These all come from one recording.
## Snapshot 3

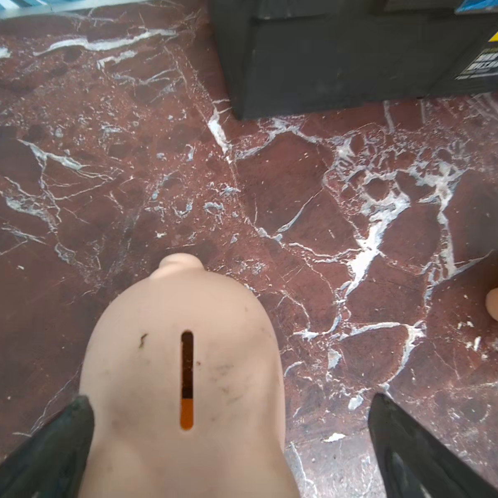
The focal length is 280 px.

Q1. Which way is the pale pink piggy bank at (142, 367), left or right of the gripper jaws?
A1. left

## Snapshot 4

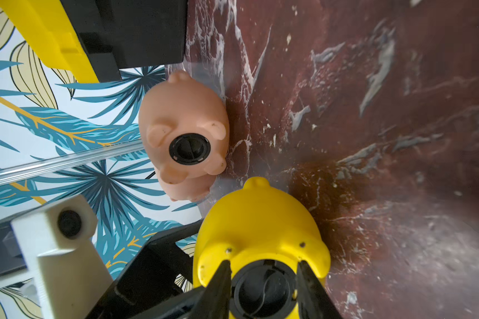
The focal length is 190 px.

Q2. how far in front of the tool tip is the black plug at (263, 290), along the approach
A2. 8 millimeters

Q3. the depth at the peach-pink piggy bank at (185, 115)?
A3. 189 millimeters

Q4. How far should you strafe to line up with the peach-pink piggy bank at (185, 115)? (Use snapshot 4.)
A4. 79 millimeters to the left

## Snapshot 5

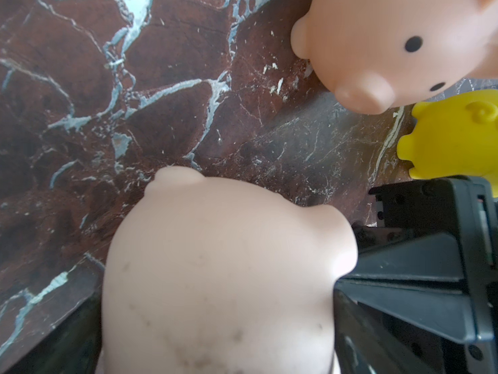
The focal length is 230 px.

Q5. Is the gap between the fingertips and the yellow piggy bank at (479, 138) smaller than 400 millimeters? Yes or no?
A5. yes

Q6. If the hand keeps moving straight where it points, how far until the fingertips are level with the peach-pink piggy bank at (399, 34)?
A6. 69 millimeters

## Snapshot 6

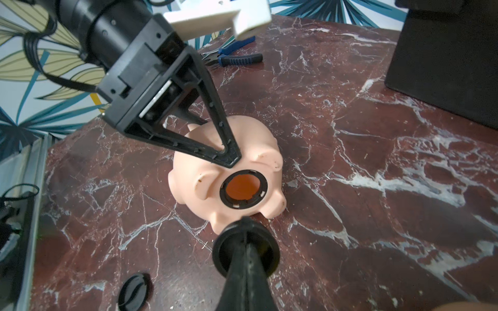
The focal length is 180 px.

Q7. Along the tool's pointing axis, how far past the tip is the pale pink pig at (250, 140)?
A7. 75 millimeters

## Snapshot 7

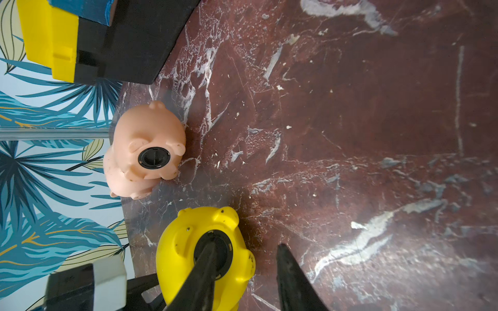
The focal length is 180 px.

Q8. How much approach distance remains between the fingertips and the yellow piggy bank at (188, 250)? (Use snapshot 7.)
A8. 50 millimeters

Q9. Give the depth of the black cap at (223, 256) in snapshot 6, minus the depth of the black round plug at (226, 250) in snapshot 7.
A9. -85 millimeters

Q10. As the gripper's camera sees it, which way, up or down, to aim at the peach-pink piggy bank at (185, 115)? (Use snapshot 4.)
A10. up

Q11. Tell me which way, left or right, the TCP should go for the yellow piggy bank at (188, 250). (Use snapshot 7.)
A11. left

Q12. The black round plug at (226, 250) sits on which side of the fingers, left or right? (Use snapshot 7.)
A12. left

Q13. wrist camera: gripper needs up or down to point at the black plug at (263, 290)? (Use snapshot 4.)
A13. down

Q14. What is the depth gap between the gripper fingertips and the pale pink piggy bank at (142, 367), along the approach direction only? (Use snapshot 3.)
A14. 14 millimeters

